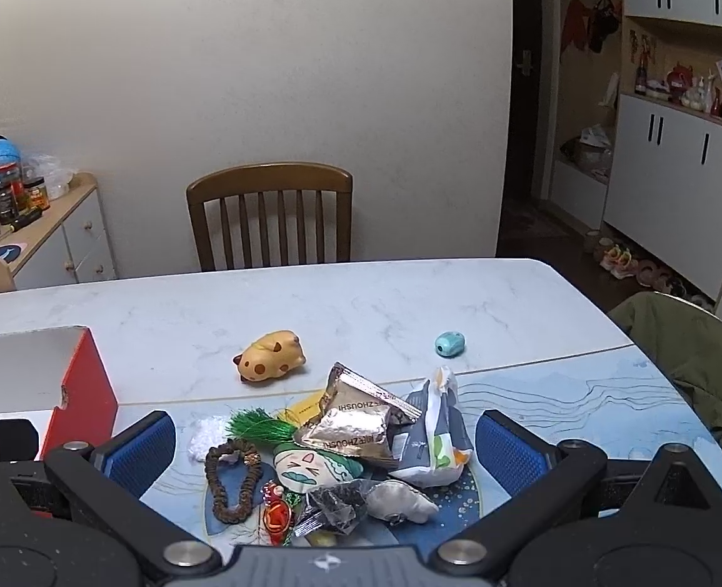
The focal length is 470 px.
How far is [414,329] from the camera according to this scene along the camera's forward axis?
0.604 m

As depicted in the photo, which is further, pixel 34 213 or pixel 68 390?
pixel 34 213

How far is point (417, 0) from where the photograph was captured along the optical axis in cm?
112.4

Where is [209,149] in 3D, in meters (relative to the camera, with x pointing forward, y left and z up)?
(1.223, 0.419, 0.406)

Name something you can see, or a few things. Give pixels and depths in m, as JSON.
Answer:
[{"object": "beads", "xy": [234, 481], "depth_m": 0.389}]

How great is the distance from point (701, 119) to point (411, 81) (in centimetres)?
151.3

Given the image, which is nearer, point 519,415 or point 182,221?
point 519,415

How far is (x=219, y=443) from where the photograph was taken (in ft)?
1.330

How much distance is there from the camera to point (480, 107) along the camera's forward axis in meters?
1.319

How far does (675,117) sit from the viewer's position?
1.802 metres

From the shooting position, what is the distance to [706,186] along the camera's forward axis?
1.690 meters

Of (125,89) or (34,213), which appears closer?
(34,213)

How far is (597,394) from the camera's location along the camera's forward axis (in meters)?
0.488

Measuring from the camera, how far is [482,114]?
4.367 feet

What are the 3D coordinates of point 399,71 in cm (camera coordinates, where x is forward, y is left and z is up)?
(122.4, -11.8, 62.8)

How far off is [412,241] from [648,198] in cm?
153.1

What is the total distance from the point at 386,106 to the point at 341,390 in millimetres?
1044

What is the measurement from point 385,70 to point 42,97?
98.7 centimetres
